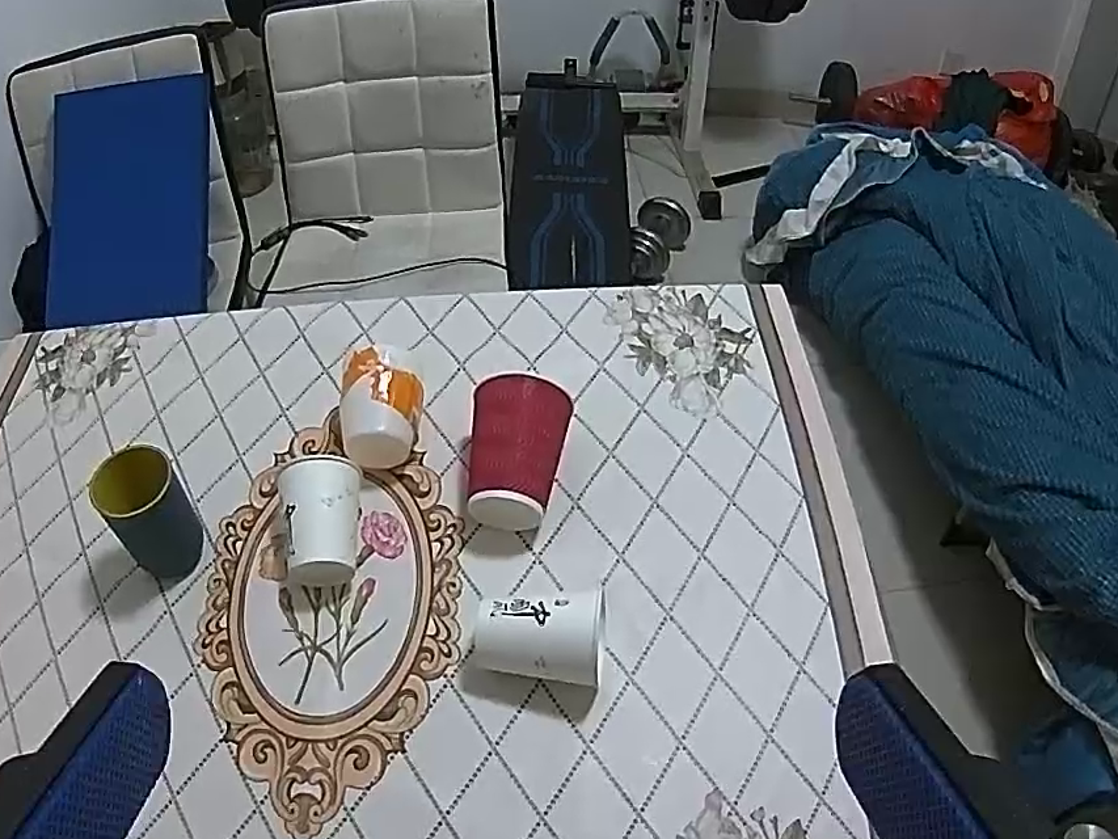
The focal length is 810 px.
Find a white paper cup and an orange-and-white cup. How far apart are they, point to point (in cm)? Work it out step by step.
White paper cup: at (321, 490), depth ≈ 63.4 cm
Orange-and-white cup: at (379, 384), depth ≈ 69.4 cm
Gap across the image ≈ 9.6 cm
Depth gap = 69.4 - 63.4 = 6.0 cm
Total distance = √(gap across the image² + depth gap²) = √(9.6² + 6.0²) = 11.3 cm
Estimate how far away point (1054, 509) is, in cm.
104.2
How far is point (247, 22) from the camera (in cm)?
181.6
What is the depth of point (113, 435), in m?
0.760
